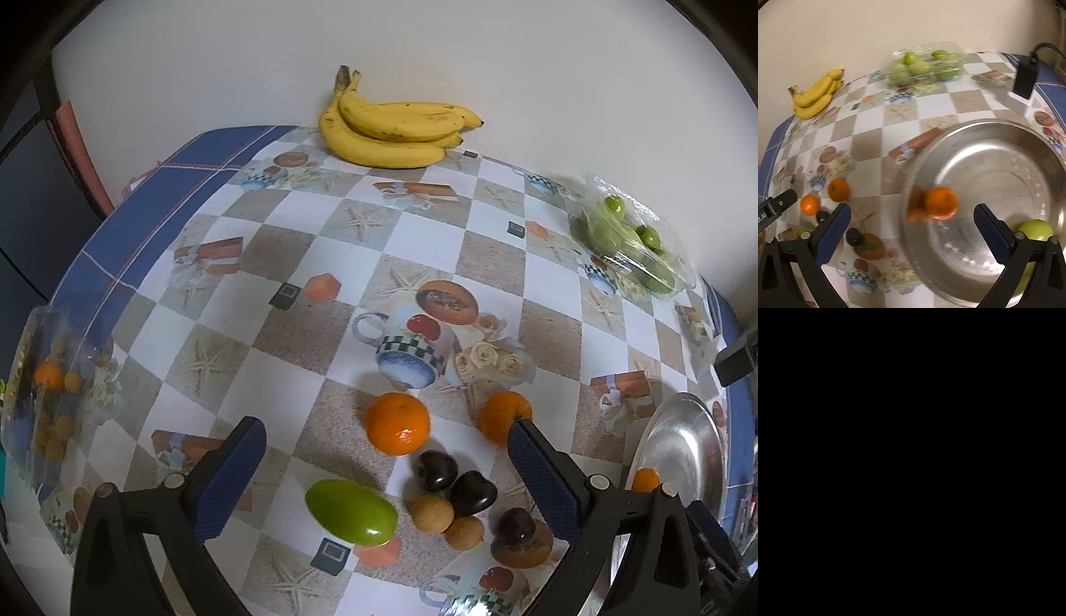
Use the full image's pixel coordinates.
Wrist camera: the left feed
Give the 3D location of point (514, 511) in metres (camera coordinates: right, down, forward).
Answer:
(0.086, 0.118, 0.153)

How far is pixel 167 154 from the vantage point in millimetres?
491

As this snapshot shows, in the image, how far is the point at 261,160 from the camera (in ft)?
1.10

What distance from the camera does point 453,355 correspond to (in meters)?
0.21

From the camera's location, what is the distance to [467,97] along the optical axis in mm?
294

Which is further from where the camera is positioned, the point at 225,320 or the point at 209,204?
the point at 209,204

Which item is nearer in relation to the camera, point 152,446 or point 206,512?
point 206,512

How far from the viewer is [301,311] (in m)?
0.23

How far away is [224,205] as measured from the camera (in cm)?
29.2

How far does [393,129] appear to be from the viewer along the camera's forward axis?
0.29 metres

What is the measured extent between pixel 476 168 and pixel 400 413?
34.7 cm

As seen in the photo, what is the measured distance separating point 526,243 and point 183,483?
1.075 ft

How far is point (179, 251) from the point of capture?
0.26 meters

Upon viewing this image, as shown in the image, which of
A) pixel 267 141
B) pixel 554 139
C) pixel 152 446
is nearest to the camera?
pixel 152 446

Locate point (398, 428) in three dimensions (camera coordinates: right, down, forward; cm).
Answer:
(0.9, 5.4, 16.0)

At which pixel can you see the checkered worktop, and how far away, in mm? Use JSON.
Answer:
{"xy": [332, 265], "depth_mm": 249}

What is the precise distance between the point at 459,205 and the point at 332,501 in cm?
30.4
